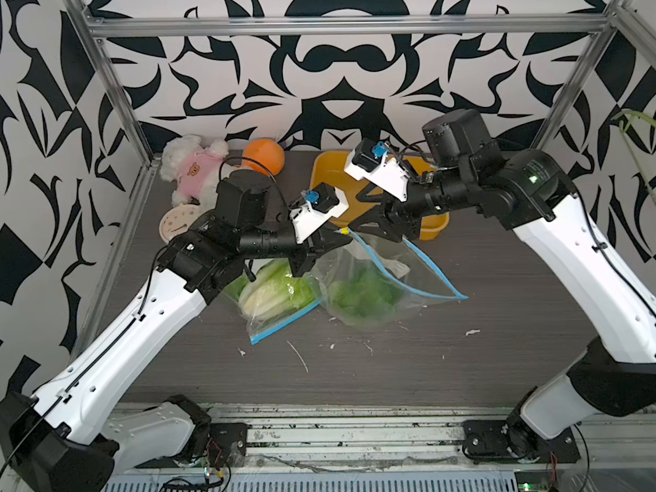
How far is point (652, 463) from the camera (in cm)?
74.1
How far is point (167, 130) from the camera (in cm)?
120.1
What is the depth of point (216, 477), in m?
0.70
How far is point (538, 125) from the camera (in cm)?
121.1
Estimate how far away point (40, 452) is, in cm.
36.8
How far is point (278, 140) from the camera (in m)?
1.18
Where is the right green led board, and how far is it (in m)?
(535, 489), 0.713 m
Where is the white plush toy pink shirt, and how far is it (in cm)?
(186, 161), 108.8 cm
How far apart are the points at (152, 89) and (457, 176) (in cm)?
89.0
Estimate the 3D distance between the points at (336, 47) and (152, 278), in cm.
76.8
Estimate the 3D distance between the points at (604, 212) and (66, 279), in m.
1.25
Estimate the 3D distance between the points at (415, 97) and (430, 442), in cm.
81.7
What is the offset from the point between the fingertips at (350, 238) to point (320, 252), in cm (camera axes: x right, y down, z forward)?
-4.8, 1.1, -8.1
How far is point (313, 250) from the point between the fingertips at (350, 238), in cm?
10.3
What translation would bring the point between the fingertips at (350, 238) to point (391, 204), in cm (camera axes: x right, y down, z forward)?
4.8, -5.7, -10.5
